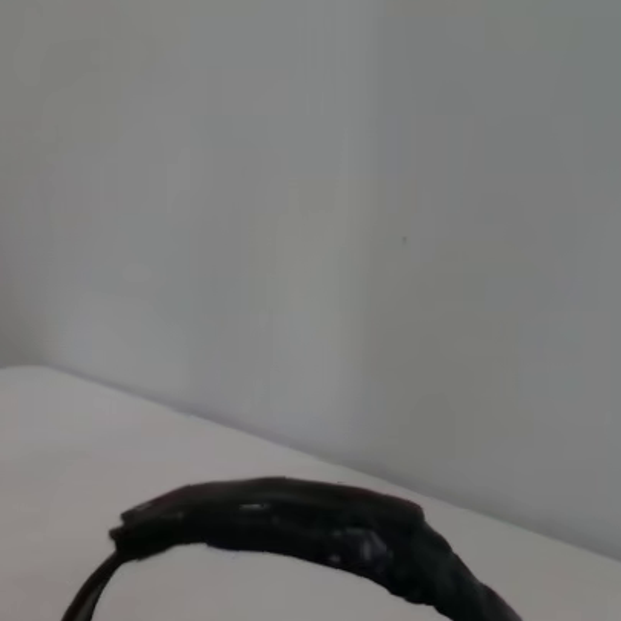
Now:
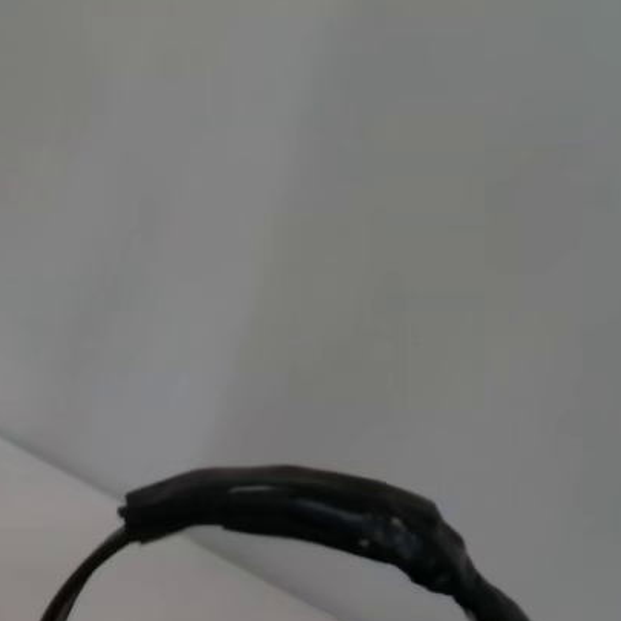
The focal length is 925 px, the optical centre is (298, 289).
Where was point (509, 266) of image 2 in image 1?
[610, 138]
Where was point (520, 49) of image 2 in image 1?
out of view
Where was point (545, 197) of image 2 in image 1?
out of view
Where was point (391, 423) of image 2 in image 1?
[521, 322]
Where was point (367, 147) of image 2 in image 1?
[436, 48]
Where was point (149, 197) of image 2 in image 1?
[235, 148]
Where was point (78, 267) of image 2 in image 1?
[188, 230]
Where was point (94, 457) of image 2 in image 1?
[246, 405]
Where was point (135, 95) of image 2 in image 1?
[198, 50]
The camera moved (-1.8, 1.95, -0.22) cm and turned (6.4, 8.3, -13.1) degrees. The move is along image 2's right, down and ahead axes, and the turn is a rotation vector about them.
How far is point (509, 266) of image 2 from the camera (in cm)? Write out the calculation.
Same point in image 1: (610, 138)
Lens distortion: small
With the camera's turn undone = (610, 138) rotated by (-6.4, -8.3, 13.1) degrees = (479, 302)
Disparity in y = 302 - 266 = 36 px
Pixels from centre = 302 - 289 = 13 px
Depth = (focal length * move down - pixels from centre * move ahead) / disparity = (925 * 1.95 - 13 * (-0.22)) / 36 = (1803.75 - (-2.86)) / 36 = 1806.61 / 36 = 50.2 cm
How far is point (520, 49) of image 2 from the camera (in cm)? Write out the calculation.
Same point in image 1: out of view, so can't triangulate
Depth ≈ 50.4 cm
